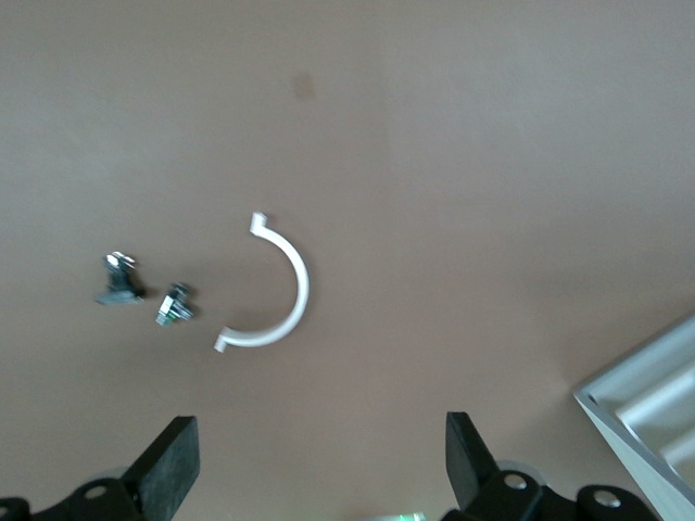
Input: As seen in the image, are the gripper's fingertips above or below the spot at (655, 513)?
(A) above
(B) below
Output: A
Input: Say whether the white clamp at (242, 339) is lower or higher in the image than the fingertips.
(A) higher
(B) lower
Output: A
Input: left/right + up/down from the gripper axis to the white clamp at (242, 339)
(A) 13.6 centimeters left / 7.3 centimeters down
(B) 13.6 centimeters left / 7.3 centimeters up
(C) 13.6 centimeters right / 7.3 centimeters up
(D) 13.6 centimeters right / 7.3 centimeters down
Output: A
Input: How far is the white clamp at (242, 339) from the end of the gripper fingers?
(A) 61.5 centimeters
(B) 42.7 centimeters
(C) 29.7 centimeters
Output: B
